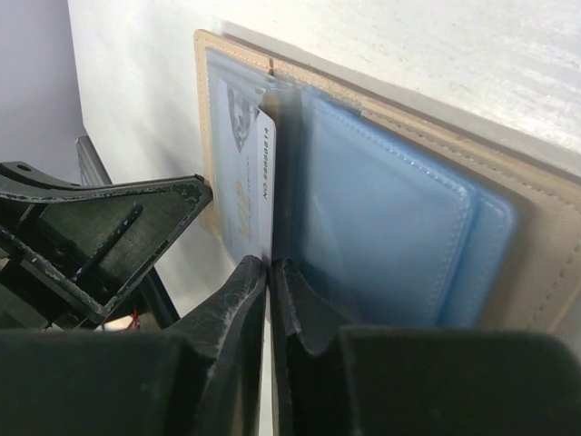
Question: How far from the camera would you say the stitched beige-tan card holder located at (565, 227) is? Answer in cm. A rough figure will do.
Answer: 8 cm.

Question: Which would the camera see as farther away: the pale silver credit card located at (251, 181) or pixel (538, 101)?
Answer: The pale silver credit card located at (251, 181).

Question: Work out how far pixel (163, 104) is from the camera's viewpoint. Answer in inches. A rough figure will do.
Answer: 10 in.

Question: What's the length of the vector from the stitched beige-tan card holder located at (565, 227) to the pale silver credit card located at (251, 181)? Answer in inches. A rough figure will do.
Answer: 4 in.

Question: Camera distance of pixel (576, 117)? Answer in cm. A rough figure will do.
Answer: 7 cm.

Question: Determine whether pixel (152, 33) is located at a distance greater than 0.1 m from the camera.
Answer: Yes.

